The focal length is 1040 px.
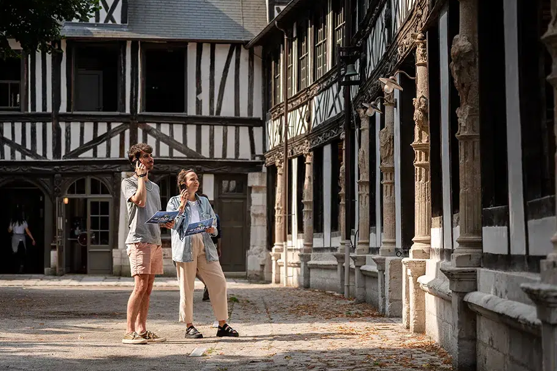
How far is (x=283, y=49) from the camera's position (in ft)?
79.0

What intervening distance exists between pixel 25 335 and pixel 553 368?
21.5 ft

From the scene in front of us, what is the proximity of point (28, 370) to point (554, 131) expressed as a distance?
13.9 ft

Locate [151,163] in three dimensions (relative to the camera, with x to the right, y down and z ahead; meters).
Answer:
(-1.14, -0.20, 9.31)

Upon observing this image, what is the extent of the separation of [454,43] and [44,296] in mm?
11206

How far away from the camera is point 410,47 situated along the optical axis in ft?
37.3

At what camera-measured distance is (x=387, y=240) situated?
43.1ft

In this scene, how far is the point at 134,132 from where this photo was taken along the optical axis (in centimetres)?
2582

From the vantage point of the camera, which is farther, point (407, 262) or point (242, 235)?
point (242, 235)

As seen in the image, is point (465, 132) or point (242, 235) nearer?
point (465, 132)

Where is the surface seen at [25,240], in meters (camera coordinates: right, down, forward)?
(-6.61, 1.43, 27.04)

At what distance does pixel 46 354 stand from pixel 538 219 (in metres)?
4.41

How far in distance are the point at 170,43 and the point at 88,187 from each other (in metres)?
4.16

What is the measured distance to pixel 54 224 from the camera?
2580cm

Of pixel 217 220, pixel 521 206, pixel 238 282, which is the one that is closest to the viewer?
pixel 521 206

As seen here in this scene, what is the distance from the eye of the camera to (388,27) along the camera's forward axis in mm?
13476

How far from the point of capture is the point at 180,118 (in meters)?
25.9

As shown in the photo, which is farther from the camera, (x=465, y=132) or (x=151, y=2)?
(x=151, y=2)

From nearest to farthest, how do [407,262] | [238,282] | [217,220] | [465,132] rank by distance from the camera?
[465,132]
[407,262]
[217,220]
[238,282]

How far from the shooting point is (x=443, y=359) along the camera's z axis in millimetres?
7996

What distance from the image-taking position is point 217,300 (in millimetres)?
9895

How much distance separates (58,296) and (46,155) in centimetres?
932

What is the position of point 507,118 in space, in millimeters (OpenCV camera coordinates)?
(1412, -417, 6407)
